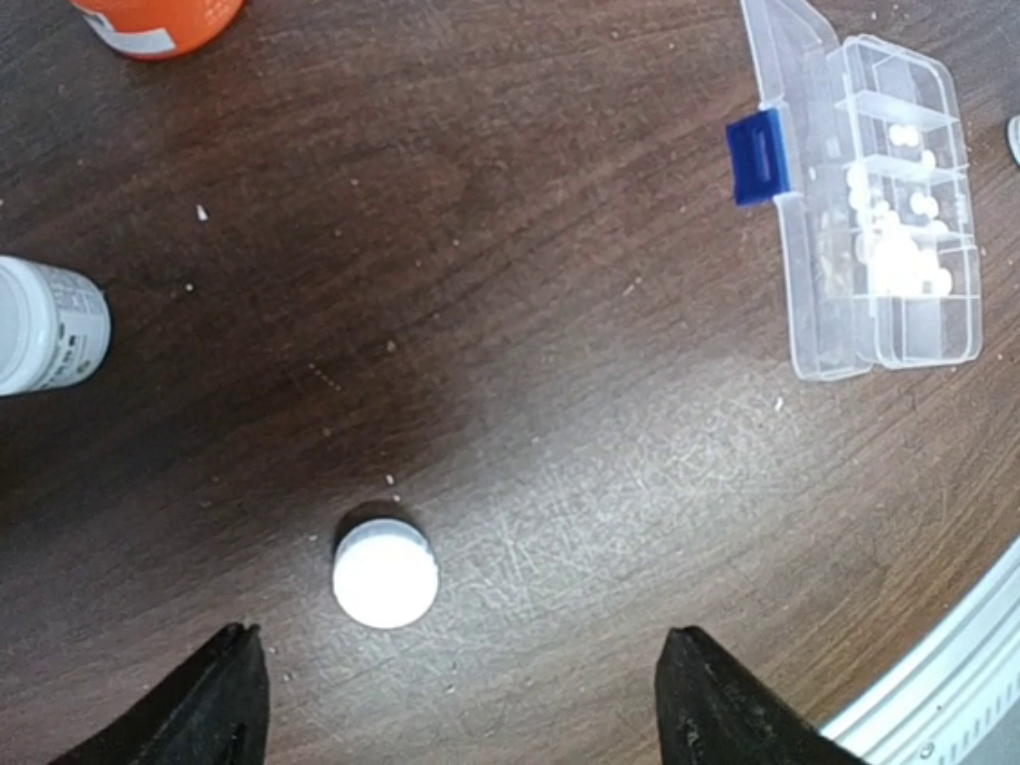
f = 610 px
Which of the two gets the larger horizontal pixel coordinate, the small white bottle located at (0, 326) or the blue latch? the blue latch
Rotate this image 180 degrees: would the lid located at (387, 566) then appear higher than the small white bottle located at (0, 326)? yes
False or true: from the camera, it is false that the blue latch is right of the lid? false
If the image were flipped so that left becomes right, which side of the small white bottle located at (0, 326) would the lid be on, right or left? left
